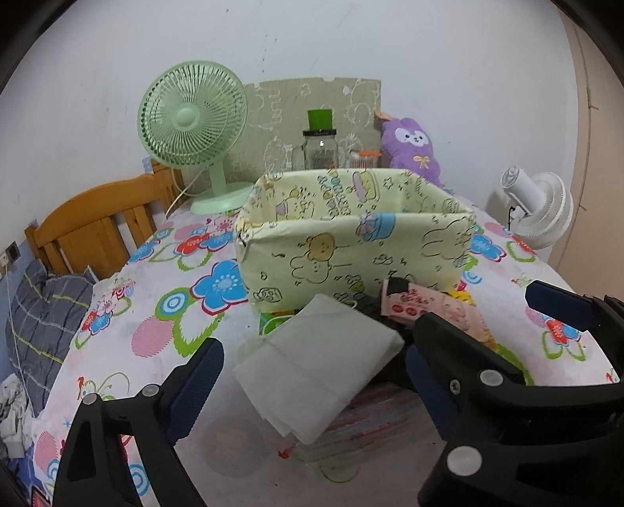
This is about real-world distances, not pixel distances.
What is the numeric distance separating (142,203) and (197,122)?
39.2 cm

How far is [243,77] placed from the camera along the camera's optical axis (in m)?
0.48

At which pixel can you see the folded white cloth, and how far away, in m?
[319, 365], 0.118 m

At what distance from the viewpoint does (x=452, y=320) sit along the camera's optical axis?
154mm

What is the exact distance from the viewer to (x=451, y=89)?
511 millimetres

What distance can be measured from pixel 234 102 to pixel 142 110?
180 millimetres

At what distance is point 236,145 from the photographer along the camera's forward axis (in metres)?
0.58

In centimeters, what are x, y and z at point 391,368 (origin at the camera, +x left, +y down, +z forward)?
(-5.0, 7.1, 13.4)

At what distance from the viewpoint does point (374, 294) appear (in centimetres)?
19.8

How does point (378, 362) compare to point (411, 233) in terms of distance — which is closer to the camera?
point (378, 362)

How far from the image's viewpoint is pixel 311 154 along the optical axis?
48.0 centimetres

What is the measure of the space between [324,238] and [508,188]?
724 millimetres

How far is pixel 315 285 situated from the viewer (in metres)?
0.19

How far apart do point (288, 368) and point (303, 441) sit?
4.2 centimetres

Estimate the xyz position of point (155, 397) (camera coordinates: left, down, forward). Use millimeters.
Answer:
(54, 47, 59)

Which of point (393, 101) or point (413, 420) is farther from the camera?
point (393, 101)

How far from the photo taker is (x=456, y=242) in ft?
0.57

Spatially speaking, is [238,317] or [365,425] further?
[238,317]
